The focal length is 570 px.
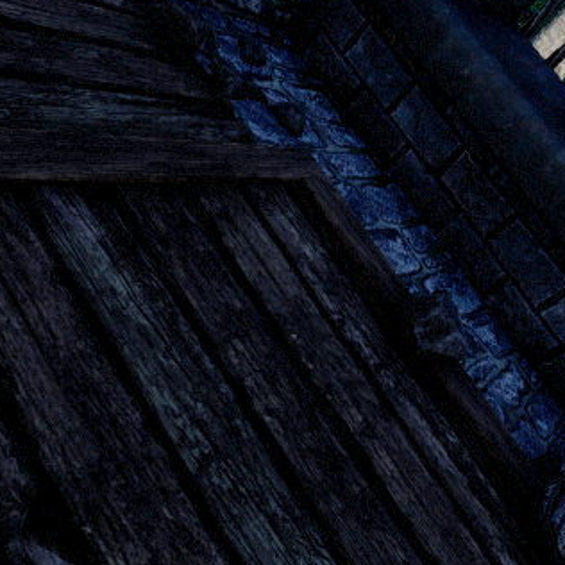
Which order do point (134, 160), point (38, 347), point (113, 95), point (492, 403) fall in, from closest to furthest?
point (38, 347), point (134, 160), point (113, 95), point (492, 403)

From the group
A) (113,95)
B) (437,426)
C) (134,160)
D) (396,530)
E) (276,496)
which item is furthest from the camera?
(113,95)

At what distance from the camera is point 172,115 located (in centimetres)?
235

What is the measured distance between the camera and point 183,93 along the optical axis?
251 centimetres

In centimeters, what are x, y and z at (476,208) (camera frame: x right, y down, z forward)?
(104, -38, 304)

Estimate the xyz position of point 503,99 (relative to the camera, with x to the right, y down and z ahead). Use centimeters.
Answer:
(103, -84, 269)

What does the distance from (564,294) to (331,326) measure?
1.50 m

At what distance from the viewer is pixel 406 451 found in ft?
5.95

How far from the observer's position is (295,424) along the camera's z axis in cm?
159

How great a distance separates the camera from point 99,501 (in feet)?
3.76

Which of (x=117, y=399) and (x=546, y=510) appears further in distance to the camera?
(x=546, y=510)

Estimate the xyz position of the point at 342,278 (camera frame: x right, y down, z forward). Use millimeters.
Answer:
(237, -7, 2220)

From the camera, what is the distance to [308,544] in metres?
1.37

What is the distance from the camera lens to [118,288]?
152 cm

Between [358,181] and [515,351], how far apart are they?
1225mm

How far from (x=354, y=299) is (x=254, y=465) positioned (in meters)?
0.92

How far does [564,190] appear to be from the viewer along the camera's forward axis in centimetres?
257

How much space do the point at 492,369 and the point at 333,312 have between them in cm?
108

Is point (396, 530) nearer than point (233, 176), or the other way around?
point (396, 530)

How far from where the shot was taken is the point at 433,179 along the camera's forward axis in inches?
125

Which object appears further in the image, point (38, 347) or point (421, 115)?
point (421, 115)

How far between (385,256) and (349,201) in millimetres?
336

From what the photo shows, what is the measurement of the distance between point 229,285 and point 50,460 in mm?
795
